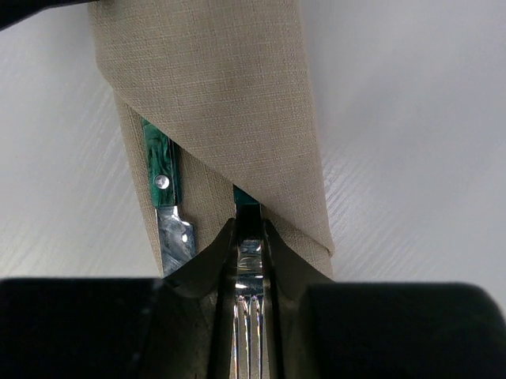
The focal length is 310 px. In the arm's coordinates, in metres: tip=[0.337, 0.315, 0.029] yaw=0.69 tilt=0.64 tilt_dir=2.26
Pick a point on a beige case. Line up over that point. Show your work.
Beige case: pixel (230, 103)
Spot straight below the gripper: (248, 226)
Gap right in the picture ~ -0.007 m
Gap up in the picture ~ 0.056 m
Picture right, in the arm's axes = (cos(yaw), sin(yaw)) = (cos(0.69), sin(0.69)) = (0.771, 0.637)
Picture up, in the arm's axes = (-sin(yaw), cos(yaw)) = (-0.637, 0.771)
Move = gap right * picture right + gap up * picture up = -0.007 * (0.771, 0.637) + 0.056 * (-0.637, 0.771) = (-0.041, 0.039) m
New position = tip + move = (0.337, 0.315) + (-0.041, 0.039) = (0.296, 0.354) m
Distance to move = sqrt((-0.041)**2 + 0.039**2) = 0.057 m
Already lined up (within 0.02 m)? 0.057 >= 0.02, so no
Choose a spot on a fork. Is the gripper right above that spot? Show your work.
Fork: pixel (250, 286)
Spot straight below the gripper: (248, 226)
Gap right in the picture ~ 0.002 m
Gap up in the picture ~ -0.026 m
Picture right, in the arm's axes = (cos(yaw), sin(yaw)) = (cos(0.69), sin(0.69)) = (0.771, 0.637)
Picture up, in the arm's axes = (-sin(yaw), cos(yaw)) = (-0.637, 0.771)
Move = gap right * picture right + gap up * picture up = 0.002 * (0.771, 0.637) + (-0.026) * (-0.637, 0.771) = (0.018, -0.019) m
New position = tip + move = (0.337, 0.315) + (0.018, -0.019) = (0.355, 0.296) m
Distance to move = sqrt(0.018**2 + (-0.019)**2) = 0.026 m
Lined up (within 0.02 m)? 0.026 >= 0.02, so no
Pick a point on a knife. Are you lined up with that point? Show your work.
Knife: pixel (168, 198)
Spot straight below the gripper: (248, 226)
Gap right in the picture ~ -0.035 m
Gap up in the picture ~ 0.017 m
Picture right, in the arm's axes = (cos(yaw), sin(yaw)) = (cos(0.69), sin(0.69)) = (0.771, 0.637)
Picture up, in the arm's axes = (-sin(yaw), cos(yaw)) = (-0.637, 0.771)
Move = gap right * picture right + gap up * picture up = -0.035 * (0.771, 0.637) + 0.017 * (-0.637, 0.771) = (-0.038, -0.009) m
New position = tip + move = (0.337, 0.315) + (-0.038, -0.009) = (0.299, 0.306) m
Distance to move = sqrt((-0.038)**2 + (-0.009)**2) = 0.039 m
Lined up (within 0.02 m)? 0.039 >= 0.02, so no
